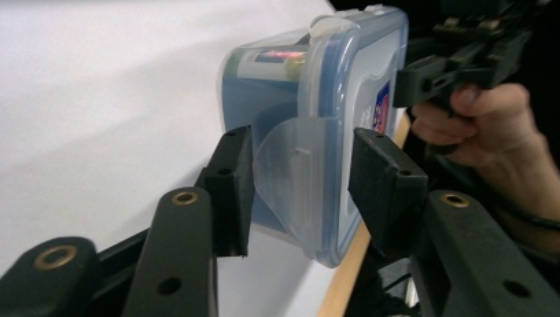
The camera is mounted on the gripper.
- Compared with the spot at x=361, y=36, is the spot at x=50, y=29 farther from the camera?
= Yes.
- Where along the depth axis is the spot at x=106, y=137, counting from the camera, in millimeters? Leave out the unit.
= 141
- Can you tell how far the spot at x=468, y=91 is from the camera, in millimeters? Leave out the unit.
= 194
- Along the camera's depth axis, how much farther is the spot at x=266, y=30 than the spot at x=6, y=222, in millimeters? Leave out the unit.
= 182
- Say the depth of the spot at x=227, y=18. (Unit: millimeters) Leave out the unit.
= 253
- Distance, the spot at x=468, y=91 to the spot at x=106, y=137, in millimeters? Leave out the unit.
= 216
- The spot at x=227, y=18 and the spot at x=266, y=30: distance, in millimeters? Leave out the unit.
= 47
